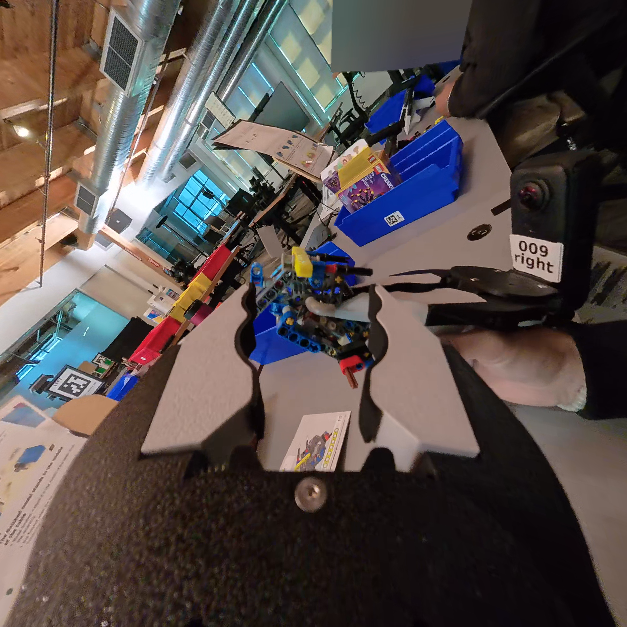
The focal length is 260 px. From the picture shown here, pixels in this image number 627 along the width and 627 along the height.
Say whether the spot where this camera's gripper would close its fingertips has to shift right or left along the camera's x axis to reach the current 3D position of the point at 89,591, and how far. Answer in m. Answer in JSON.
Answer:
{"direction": "left", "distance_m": 0.033}

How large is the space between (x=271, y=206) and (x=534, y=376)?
3294 millimetres

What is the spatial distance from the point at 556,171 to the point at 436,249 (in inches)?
12.55

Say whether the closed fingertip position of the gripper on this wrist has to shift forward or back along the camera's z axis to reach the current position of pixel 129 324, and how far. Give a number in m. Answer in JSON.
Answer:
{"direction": "forward", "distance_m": 2.436}

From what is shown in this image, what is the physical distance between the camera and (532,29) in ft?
1.756

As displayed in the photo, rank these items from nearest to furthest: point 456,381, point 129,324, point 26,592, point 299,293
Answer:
1. point 26,592
2. point 456,381
3. point 299,293
4. point 129,324

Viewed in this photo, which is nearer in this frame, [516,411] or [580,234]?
[580,234]

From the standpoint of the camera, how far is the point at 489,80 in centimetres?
61.7

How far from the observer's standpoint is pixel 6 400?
485.0cm

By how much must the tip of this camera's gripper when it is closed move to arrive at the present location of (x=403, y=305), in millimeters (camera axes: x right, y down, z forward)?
(58, 9, 17)

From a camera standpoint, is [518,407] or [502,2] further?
[502,2]

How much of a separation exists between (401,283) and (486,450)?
6.07 inches

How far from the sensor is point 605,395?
0.552 feet

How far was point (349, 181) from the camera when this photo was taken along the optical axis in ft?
2.098

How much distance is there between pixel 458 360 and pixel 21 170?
5662 mm

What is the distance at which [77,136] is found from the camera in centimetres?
418.0

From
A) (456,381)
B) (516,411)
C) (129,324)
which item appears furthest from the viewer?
(129,324)

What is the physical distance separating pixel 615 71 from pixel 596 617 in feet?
3.712

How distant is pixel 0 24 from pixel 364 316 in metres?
4.663

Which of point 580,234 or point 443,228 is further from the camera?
point 443,228

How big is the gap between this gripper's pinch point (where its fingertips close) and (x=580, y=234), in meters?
0.176

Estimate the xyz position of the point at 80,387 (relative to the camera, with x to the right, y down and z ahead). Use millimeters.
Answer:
(-1914, 606, 2164)

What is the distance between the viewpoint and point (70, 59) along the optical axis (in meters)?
3.202

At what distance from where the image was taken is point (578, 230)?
0.167 meters

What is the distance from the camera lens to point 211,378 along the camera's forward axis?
0.260 feet

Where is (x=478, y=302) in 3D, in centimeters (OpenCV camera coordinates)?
(10.5, -0.7, 16.7)

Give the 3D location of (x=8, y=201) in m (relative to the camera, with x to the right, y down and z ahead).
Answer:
(-4.911, -1.793, 4.229)
